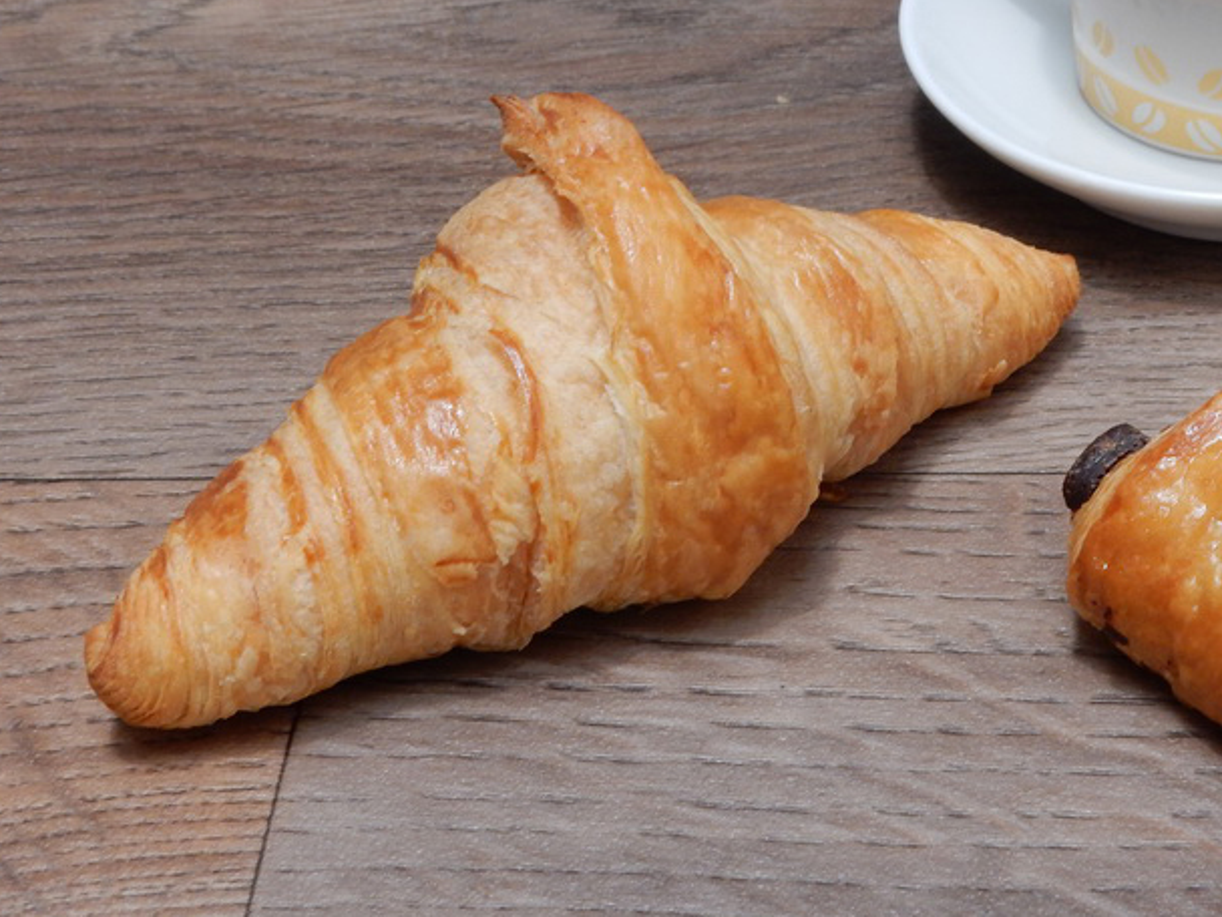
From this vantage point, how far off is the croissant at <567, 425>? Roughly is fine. 17 inches
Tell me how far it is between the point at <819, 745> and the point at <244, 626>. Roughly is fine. 4 inches
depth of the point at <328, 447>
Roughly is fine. 17 inches
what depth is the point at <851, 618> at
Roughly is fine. 18 inches
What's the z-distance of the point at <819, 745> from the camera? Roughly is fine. 17 inches
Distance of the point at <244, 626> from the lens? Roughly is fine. 16 inches
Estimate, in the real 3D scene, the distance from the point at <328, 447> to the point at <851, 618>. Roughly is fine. 3 inches
